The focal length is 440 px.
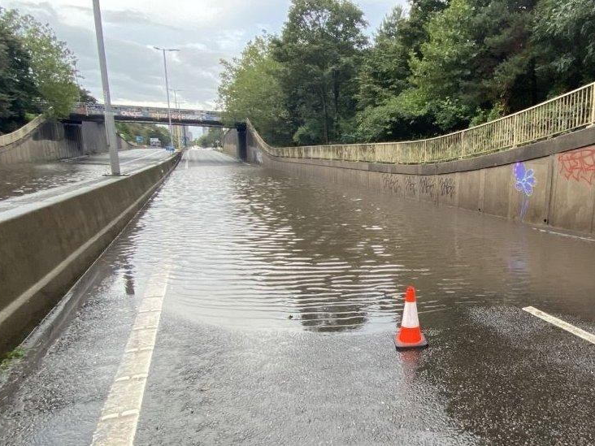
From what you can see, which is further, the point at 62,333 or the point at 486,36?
the point at 486,36

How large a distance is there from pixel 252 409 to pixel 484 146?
1248cm

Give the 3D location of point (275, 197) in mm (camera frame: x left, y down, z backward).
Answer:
(907, -1069, -18043)

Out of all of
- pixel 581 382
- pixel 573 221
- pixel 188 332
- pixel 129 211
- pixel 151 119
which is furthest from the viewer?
pixel 151 119

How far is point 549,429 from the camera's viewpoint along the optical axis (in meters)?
2.62

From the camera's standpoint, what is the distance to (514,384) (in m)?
3.15

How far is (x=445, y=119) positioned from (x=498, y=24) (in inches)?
231

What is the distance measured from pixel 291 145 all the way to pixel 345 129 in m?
15.9

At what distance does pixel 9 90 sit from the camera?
42055 mm

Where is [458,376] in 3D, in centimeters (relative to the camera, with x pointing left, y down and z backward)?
(-122, 116, -329)

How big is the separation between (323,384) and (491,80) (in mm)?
15983

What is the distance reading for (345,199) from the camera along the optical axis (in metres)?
17.2

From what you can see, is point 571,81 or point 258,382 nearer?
point 258,382

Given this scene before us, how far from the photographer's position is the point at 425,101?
21.8 meters

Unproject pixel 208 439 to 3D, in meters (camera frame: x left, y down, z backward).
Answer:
(0.52, 1.26, -2.56)

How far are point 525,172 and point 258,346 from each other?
31.5ft

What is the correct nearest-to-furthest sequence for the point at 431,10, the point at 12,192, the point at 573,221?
the point at 573,221, the point at 12,192, the point at 431,10

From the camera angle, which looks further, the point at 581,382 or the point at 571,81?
the point at 571,81

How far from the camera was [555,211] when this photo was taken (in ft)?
32.5

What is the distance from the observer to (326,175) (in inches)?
1152

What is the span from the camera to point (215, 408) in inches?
114

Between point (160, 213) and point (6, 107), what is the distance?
35.3 meters

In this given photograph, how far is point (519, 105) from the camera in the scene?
17.3 meters
